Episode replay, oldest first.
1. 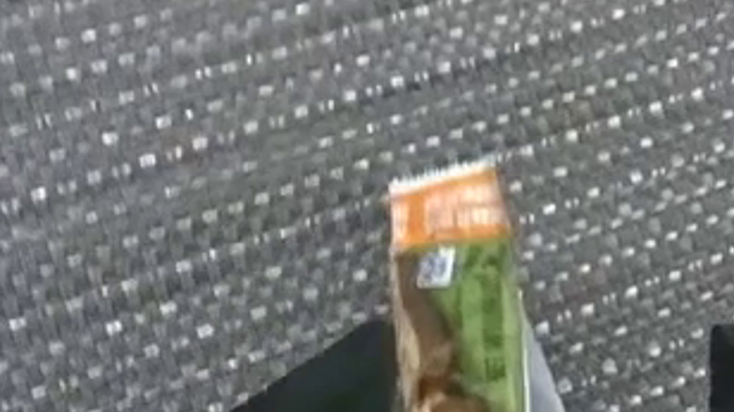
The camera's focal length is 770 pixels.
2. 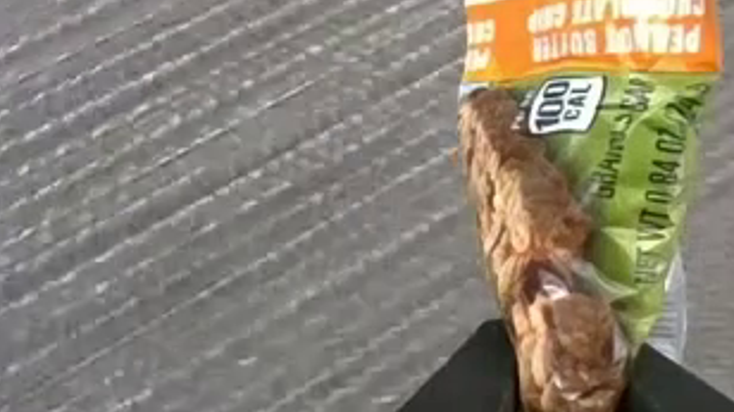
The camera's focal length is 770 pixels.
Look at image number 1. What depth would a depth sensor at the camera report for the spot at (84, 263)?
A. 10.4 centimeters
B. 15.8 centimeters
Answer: B. 15.8 centimeters
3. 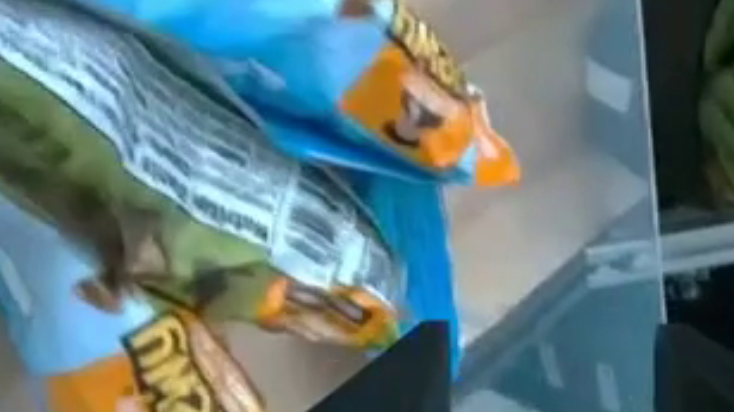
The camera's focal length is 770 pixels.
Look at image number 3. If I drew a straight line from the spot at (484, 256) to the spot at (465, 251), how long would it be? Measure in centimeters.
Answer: 1.2 centimeters
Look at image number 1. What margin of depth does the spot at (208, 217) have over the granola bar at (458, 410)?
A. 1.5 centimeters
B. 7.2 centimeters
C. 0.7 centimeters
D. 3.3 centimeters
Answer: D. 3.3 centimeters
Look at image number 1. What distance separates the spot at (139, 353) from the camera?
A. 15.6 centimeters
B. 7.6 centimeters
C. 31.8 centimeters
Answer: A. 15.6 centimeters
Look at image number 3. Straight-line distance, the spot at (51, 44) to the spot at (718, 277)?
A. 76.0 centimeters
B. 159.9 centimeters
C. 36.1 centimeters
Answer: C. 36.1 centimeters
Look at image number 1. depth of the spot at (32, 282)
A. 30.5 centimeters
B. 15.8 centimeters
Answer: B. 15.8 centimeters
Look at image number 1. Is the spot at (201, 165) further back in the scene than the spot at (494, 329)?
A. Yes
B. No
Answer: A. Yes
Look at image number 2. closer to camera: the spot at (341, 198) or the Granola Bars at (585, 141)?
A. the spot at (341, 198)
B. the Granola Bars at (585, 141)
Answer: B. the Granola Bars at (585, 141)
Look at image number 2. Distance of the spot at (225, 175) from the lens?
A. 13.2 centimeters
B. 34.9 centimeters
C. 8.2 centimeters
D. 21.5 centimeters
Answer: D. 21.5 centimeters
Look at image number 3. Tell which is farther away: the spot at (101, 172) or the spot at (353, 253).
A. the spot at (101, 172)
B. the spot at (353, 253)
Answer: B. the spot at (353, 253)
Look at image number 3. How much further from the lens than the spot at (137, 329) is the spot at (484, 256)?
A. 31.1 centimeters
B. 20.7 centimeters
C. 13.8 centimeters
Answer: C. 13.8 centimeters
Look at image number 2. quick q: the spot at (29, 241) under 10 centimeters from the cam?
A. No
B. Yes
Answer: A. No
